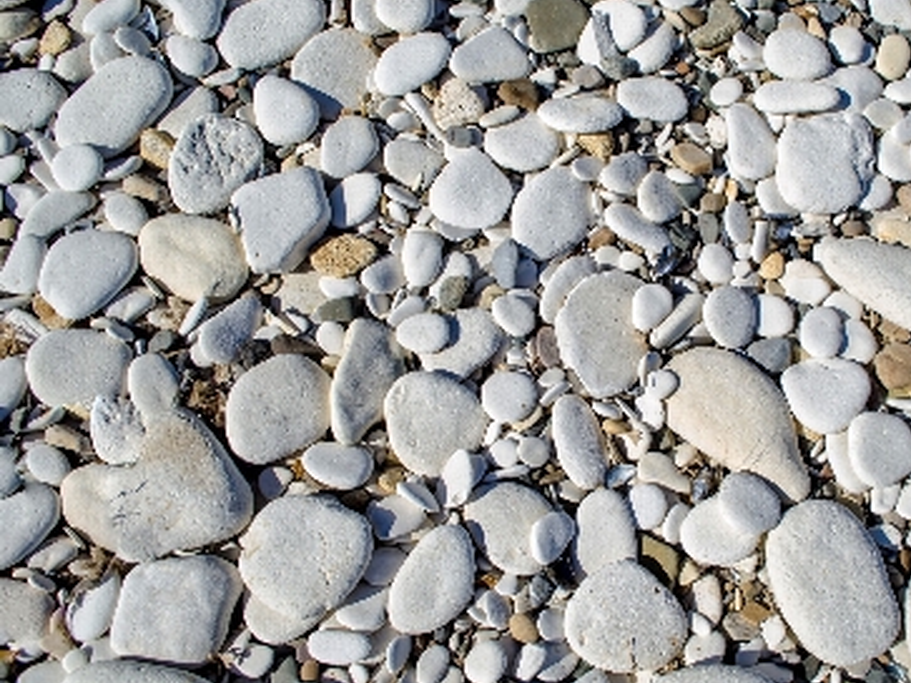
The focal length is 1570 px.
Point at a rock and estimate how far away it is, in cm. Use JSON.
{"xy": [159, 493], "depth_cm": 69.2}
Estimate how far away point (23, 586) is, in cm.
68.8
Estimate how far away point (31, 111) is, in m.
0.76
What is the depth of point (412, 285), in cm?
73.0
